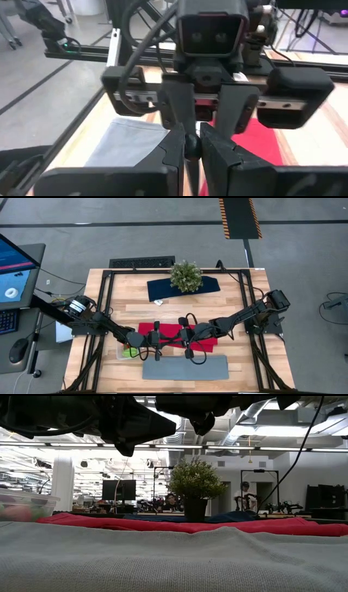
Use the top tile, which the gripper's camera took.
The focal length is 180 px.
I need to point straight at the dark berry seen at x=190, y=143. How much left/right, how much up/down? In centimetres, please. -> left by 0.2, down by 0.1
